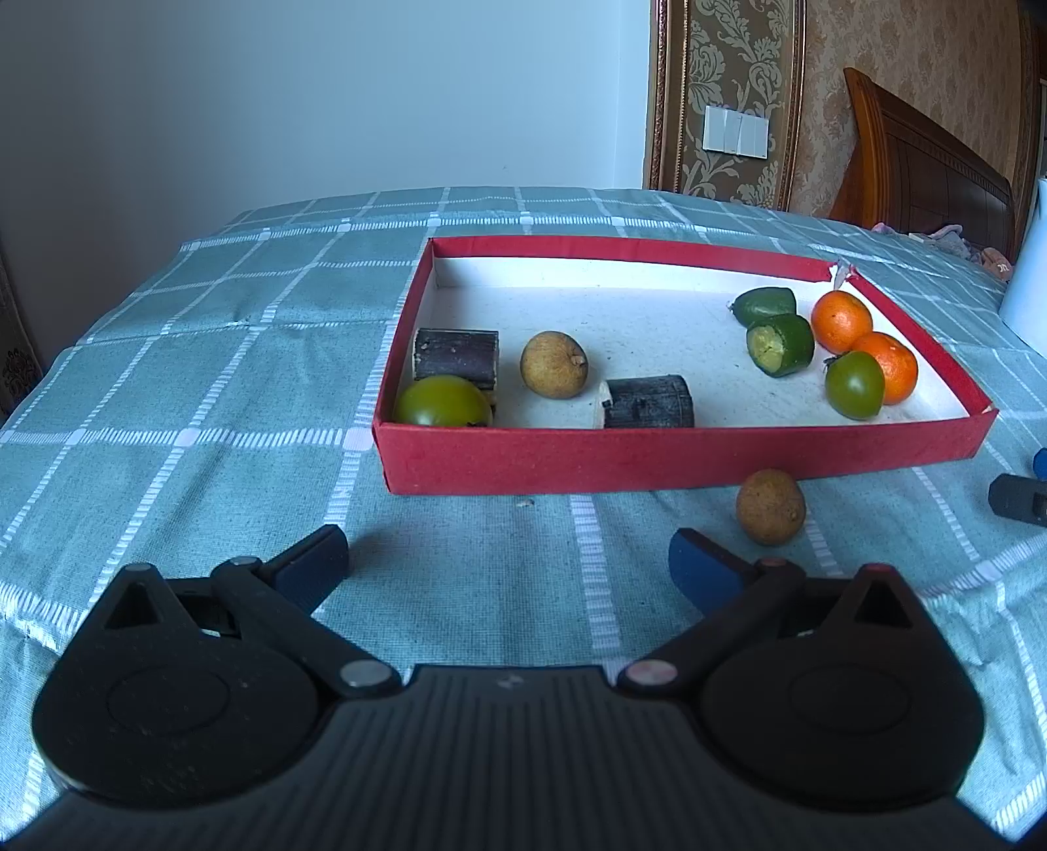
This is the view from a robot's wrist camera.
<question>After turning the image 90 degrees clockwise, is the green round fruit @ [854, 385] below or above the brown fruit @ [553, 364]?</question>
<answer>Below</answer>
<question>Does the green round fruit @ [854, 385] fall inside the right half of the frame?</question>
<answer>Yes</answer>
